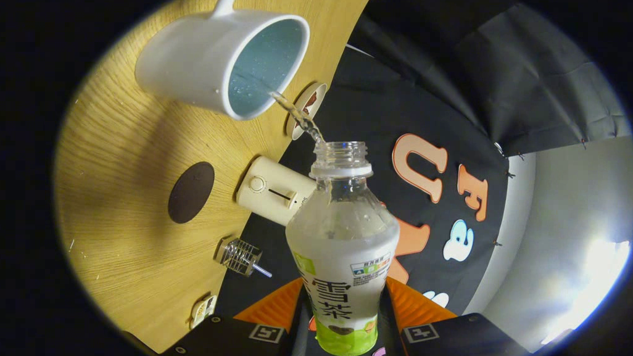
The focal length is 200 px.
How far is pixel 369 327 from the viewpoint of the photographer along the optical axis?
0.10 m

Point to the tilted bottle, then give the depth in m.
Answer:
(342, 252), 0.078 m

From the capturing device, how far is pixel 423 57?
63.3 centimetres

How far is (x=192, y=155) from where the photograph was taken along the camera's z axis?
0.651 feet

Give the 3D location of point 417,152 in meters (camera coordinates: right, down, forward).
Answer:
(0.404, -0.128, 0.744)

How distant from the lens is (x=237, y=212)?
0.45 meters

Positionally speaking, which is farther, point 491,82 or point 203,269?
point 491,82

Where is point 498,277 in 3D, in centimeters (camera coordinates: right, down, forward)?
(177.9, 112.4, 112.9)

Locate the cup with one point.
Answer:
(227, 61)

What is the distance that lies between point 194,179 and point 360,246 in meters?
0.23

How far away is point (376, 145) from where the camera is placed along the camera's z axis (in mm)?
718

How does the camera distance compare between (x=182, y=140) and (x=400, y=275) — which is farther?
(x=400, y=275)

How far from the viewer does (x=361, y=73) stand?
75.8cm

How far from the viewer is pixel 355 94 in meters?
0.74

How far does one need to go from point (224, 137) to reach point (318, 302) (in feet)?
0.78

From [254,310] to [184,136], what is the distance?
0.599ft

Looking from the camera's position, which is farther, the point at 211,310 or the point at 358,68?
the point at 358,68

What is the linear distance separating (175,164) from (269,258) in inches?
20.75

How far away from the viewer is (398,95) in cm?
77.5
